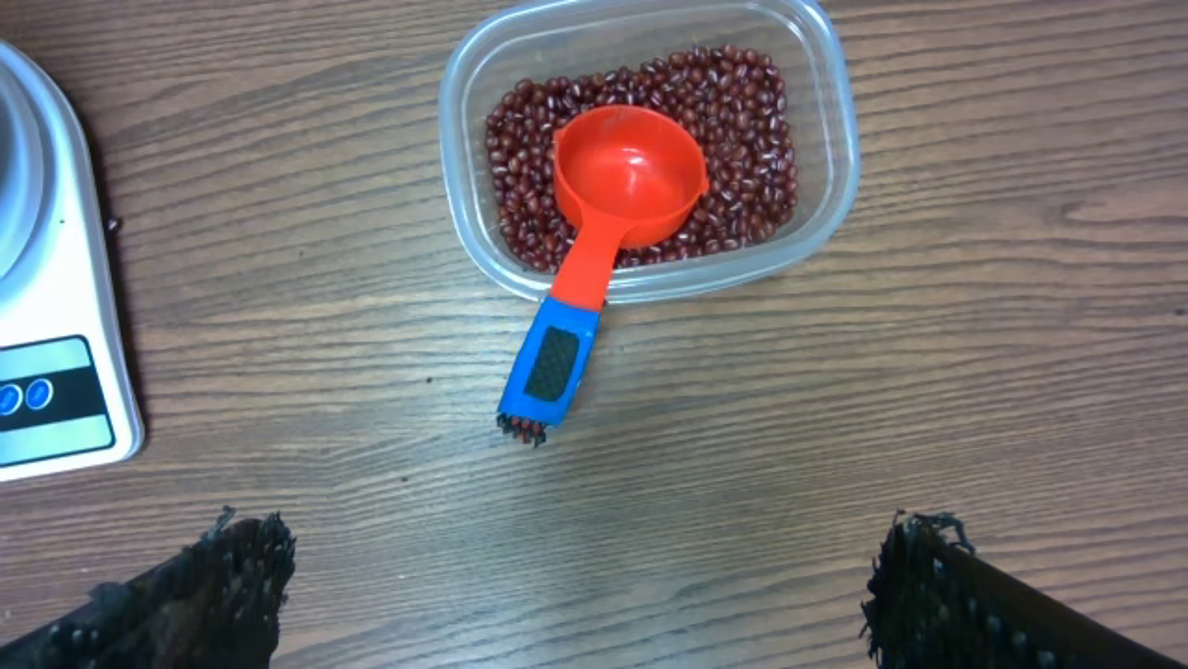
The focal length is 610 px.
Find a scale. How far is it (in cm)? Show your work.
Location: (71, 426)
Opposite edges: (72, 114), (72, 469)
Apparent span = 469 − 114 = 355 px
True span ≈ 16.9 cm
Distance from the camera = focal length × true span / apparent span = 610 × 16.9 / 355 = 29.0 cm
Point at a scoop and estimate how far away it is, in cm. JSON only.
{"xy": [628, 164], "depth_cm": 27.5}
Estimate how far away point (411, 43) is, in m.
0.30
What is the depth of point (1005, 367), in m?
0.31
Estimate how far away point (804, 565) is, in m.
0.31
